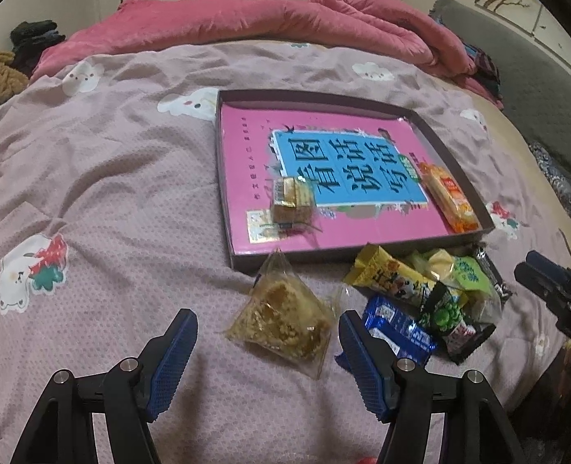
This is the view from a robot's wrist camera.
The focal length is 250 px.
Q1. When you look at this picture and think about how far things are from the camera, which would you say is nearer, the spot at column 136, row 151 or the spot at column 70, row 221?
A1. spot at column 70, row 221

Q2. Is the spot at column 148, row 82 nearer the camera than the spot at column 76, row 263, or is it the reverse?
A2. spot at column 76, row 263

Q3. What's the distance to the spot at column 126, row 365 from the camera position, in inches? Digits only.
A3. 2.5

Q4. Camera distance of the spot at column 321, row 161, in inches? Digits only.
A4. 10.4

